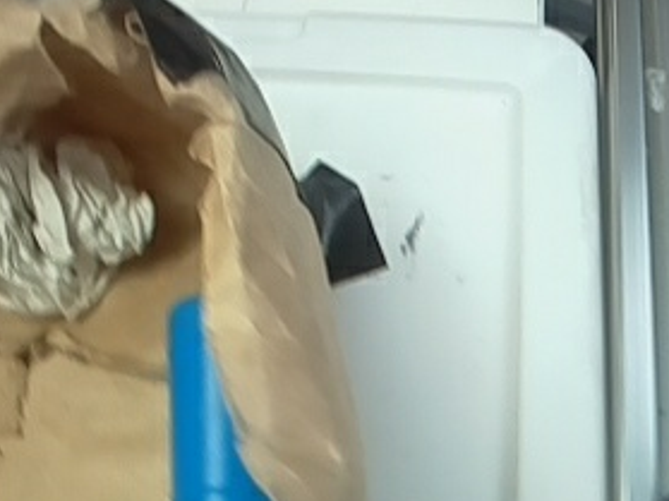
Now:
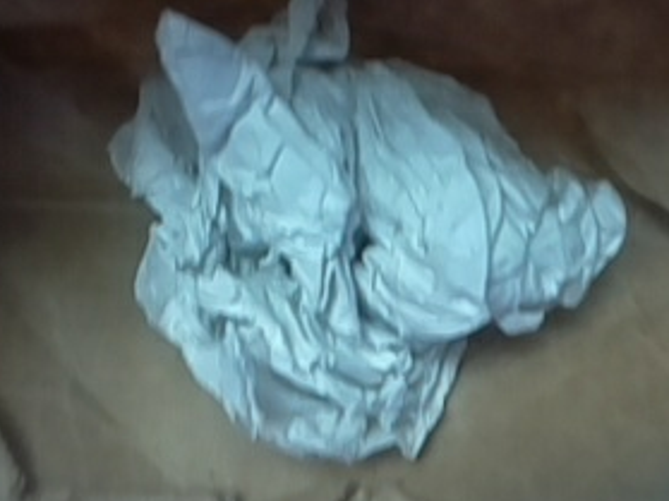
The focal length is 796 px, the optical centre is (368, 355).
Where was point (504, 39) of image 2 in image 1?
[117, 124]
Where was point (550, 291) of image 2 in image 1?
[115, 241]
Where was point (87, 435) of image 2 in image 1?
out of view
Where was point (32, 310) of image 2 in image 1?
out of view
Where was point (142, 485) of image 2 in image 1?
out of view
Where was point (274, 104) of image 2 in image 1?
out of view
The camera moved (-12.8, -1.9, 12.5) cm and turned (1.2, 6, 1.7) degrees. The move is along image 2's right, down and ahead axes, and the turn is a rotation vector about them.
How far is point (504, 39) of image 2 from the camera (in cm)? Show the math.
Same point in image 1: (117, 124)
Lens distortion: small
With the camera's turn undone = (117, 124) rotated by (-1.2, -6, -1.7) degrees = (17, 142)
Shift in x = 17 − 504 = -487 px
Pixels from centre = 17 − 368 = -351 px
Depth = (focal length × move right − pixels from centre × move ahead) ÷ shift = (796 × (-12.8) − (-351) × 12.5) ÷ (-487) = (-10188.8 − (-4387.5)) ÷ (-487) = -5801.3 ÷ (-487) = 11.9 cm
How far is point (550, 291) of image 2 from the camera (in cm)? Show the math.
Same point in image 1: (115, 241)
Lens distortion: small
With the camera's turn undone = (115, 241) rotated by (-1.2, -6, -1.7) degrees = (17, 263)
Shift in x = 17 − 550 = -533 px
Pixels from centre = 17 − 368 = -351 px
Depth = (focal length × move right − pixels from centre × move ahead) ÷ shift = (796 × (-12.8) − (-351) × 12.5) ÷ (-533) = (-10188.8 − (-4387.5)) ÷ (-533) = -5801.3 ÷ (-533) = 10.9 cm
